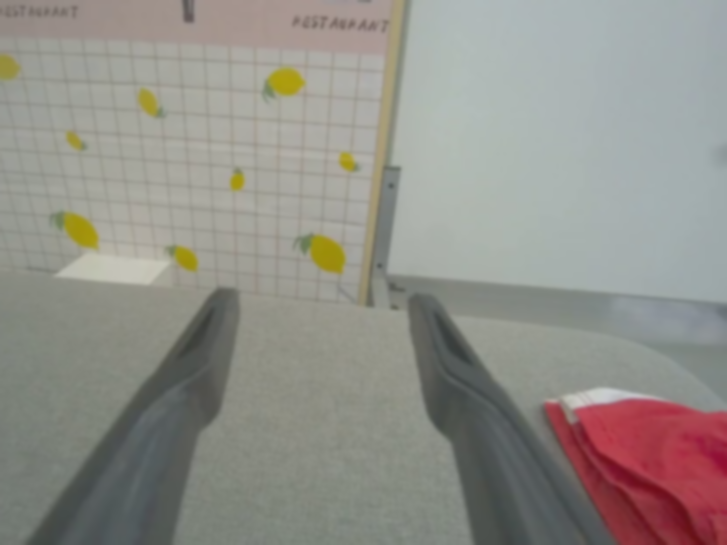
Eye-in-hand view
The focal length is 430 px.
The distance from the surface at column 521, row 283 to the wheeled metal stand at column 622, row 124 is 445 mm.
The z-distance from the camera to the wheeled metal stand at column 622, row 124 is 1048 mm.
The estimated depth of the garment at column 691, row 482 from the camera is 264 mm.
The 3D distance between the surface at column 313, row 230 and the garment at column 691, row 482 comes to 785 mm.
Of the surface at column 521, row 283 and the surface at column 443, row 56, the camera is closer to the surface at column 443, row 56.
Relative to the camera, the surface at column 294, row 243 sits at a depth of 972 mm.
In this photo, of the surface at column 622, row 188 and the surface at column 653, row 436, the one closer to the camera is the surface at column 653, row 436.
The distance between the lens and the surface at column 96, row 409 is 290 mm.
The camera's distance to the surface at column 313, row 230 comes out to 958 mm.
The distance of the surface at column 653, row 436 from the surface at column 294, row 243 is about 772 mm.
